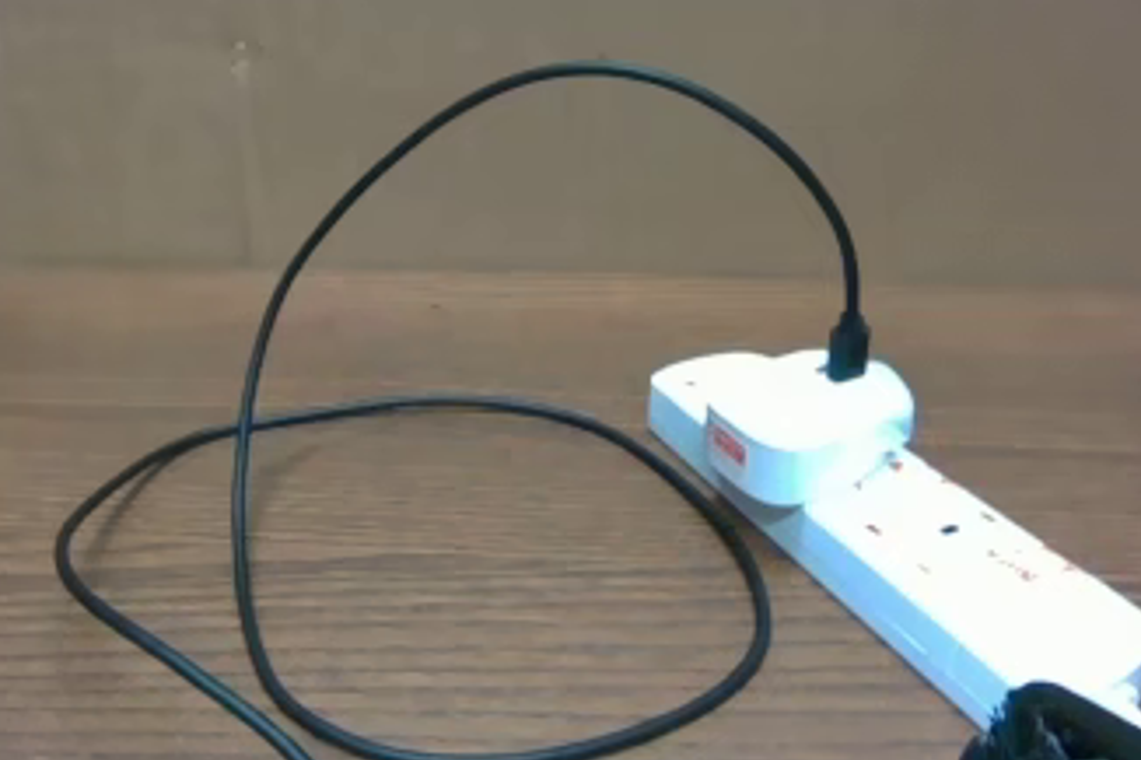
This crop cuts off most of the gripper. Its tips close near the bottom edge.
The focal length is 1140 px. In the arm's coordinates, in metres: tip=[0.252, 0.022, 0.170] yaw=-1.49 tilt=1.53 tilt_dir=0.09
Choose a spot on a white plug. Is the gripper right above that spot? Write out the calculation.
White plug: at (971, 600)
Spot straight below the gripper: below the picture
Offset right in the picture ≈ 0.155 m
Offset up in the picture ≈ 0.199 m
Picture right, in the arm's axes = (cos(yaw), sin(yaw)) = (cos(-1.49), sin(-1.49)) = (0.081, -0.997)
Picture up, in the arm's axes = (-sin(yaw), cos(yaw)) = (0.997, 0.081)
Move = offset right * picture right + offset up * picture up = 0.155 * (0.081, -0.997) + 0.199 * (0.997, 0.081) = (0.211, -0.138) m
Goal = tip + move = (0.252, 0.022) + (0.211, -0.138) = (0.463, -0.116) m
Length of the move = sqrt(0.211^2 + (-0.138)^2) = 0.252 m
Lined up (within 0.02 m)? 0.252 >= 0.02, so no
